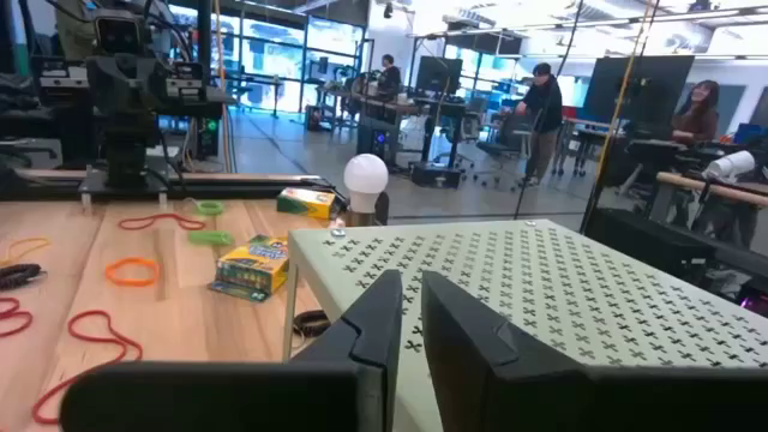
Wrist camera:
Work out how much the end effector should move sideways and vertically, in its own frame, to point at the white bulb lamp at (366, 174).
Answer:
Move 1.1 inches left and 2.6 inches down.
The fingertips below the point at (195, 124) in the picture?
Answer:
Yes.
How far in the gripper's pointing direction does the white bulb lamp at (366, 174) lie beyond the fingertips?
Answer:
Estimated 15.5 inches.
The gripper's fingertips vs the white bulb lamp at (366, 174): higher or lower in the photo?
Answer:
The gripper's fingertips are lower in the photo.
